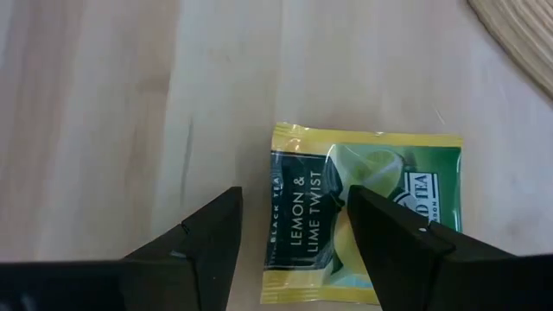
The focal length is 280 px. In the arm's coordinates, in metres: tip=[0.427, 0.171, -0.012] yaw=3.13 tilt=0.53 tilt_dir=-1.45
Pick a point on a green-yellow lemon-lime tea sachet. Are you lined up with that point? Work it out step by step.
Green-yellow lemon-lime tea sachet: at (325, 160)
Spot straight below the gripper: (302, 203)
Error right in the picture: about 0.009 m
Error up in the picture: about 0.016 m
Picture right, in the arm's axes = (cos(yaw), sin(yaw)) = (cos(3.13), sin(3.13)) = (-1.000, 0.012)
Picture up, in the arm's axes = (-sin(yaw), cos(yaw)) = (-0.012, -1.000)
Move = error right * picture right + error up * picture up = 0.009 * (-1.000, 0.012) + 0.016 * (-0.012, -1.000) = (-0.009, -0.016) m
Target = tip + move = (0.427, 0.171) + (-0.009, -0.016) = (0.418, 0.155) m
Distance to move = sqrt((-0.009)^2 + (-0.016)^2) = 0.018 m
Lined up (within 0.02 m)? 0.018 < 0.02, so yes
